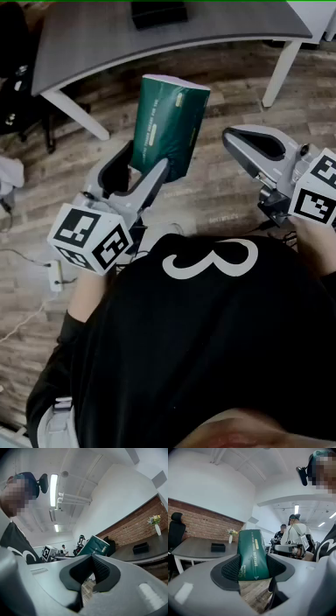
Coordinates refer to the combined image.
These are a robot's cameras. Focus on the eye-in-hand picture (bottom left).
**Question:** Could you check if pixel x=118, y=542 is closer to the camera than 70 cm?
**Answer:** No.

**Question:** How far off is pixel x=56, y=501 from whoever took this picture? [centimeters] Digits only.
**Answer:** 156.6

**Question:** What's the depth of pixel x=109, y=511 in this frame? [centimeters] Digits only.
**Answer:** 120.5

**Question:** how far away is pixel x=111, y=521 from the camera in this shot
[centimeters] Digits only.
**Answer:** 122.2

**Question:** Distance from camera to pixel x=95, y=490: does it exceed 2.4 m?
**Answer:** No.

